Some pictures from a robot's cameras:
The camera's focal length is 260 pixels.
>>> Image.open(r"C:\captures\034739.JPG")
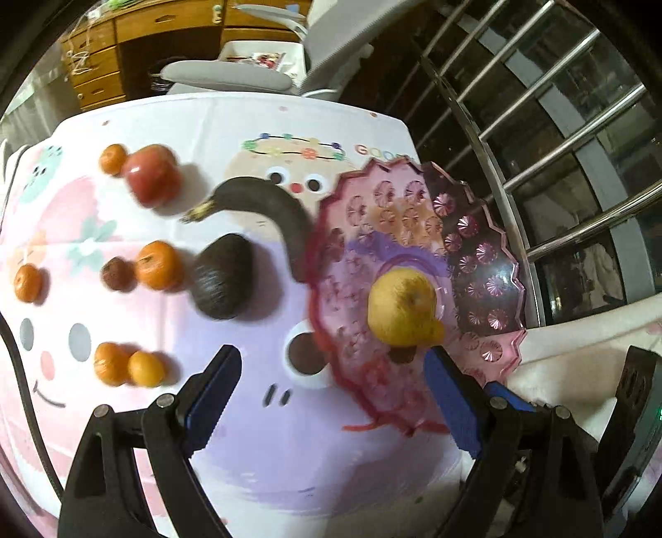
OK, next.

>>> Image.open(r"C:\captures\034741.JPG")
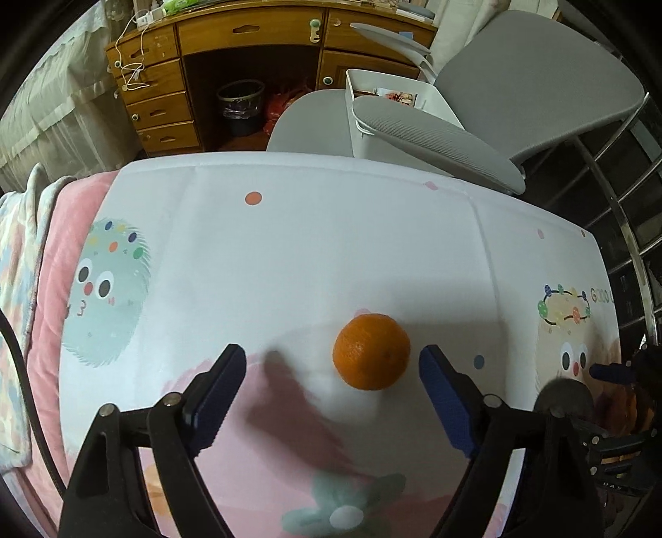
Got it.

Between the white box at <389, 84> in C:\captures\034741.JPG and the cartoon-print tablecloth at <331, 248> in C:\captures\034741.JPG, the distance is 62.7 centimetres.
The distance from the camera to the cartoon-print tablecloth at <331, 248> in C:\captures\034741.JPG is 16.6 centimetres.
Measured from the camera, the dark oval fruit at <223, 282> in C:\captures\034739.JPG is 17.7 centimetres away.
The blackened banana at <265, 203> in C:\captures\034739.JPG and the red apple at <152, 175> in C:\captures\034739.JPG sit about 11.6 centimetres from each other.
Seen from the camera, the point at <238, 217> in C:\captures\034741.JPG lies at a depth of 16.6 centimetres.
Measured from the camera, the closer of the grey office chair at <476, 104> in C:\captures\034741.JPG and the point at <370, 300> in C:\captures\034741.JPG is the point at <370, 300> in C:\captures\034741.JPG.
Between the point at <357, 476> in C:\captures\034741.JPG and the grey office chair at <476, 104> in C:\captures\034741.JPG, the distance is 61.8 centimetres.
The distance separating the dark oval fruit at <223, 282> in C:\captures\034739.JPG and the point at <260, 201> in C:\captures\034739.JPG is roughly 9.7 centimetres.
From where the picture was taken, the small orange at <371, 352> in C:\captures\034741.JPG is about 11.2 centimetres away.
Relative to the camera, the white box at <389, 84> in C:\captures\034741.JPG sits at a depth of 51.2 centimetres.
